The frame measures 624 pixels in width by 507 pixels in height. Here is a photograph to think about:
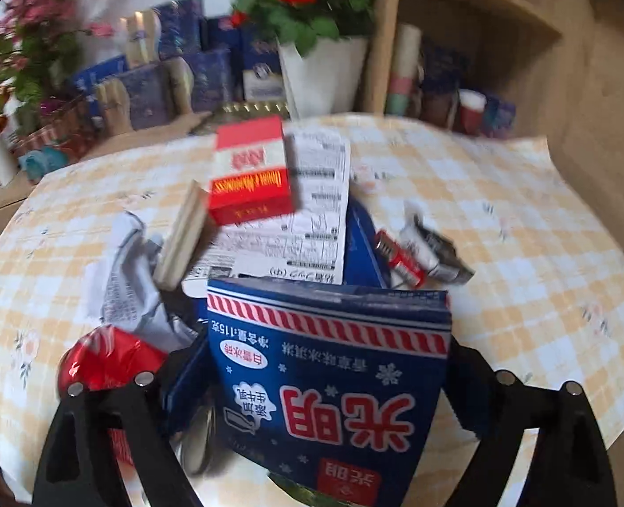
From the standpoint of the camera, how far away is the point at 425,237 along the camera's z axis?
7.86 inches

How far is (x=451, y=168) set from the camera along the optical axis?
1.189 feet

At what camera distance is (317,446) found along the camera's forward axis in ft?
0.249

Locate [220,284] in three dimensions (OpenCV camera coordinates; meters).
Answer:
(-0.031, 0.010, 0.089)

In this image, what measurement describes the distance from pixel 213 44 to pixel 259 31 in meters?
0.233

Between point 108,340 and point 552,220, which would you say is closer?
point 108,340

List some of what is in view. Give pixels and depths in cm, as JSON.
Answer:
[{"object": "crushed red can", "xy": [103, 360], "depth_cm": 11.1}, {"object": "receipt", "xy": [316, 205], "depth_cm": 19.2}, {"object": "blue ice-cream carton", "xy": [325, 391], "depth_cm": 7.4}, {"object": "red-and-white box", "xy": [249, 174], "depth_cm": 17.9}, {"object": "small red-and-black wrapper", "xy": [400, 259], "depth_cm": 18.6}]

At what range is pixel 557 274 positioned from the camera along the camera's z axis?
0.737 ft

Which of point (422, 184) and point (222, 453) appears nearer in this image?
point (222, 453)

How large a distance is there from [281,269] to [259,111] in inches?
21.73

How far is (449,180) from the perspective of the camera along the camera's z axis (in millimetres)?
339

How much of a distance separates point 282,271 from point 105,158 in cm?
48.8

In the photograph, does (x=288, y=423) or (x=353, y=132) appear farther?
(x=353, y=132)

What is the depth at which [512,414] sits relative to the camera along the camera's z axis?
0.160 feet

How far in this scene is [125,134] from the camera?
0.552m

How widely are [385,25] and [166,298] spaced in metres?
0.478

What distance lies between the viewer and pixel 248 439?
0.089 metres

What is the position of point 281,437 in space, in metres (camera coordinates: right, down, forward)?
(-0.012, 0.066, 0.082)
